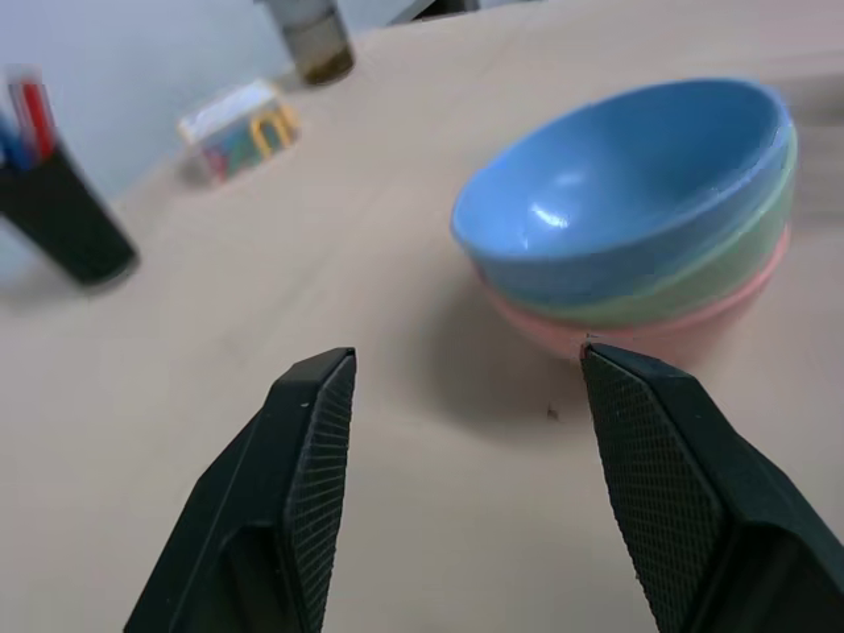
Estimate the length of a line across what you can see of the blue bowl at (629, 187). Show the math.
Real size ≈ 12.2 cm
Endpoints: (477, 264), (786, 110)
Size in pixels = √((786 - 477)² + (264 - 110)²) = 345 px
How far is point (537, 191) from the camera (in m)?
0.274
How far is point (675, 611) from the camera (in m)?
0.067
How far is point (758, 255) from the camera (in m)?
0.181
